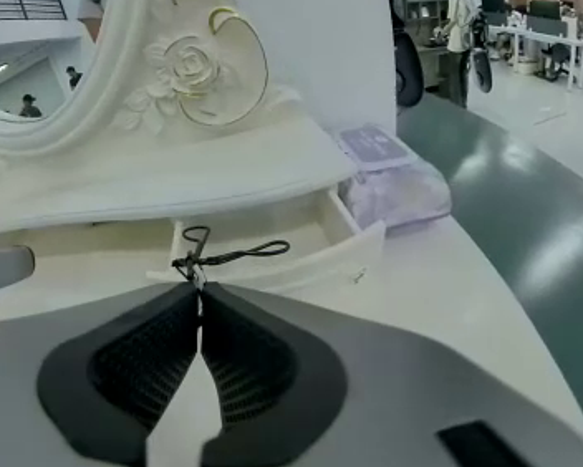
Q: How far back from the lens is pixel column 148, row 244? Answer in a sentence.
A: It's about 29.1cm away.
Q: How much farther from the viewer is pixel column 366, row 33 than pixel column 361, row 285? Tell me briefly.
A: 5.9cm more distance.
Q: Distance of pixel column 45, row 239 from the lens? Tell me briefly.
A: Roughly 29.7cm.
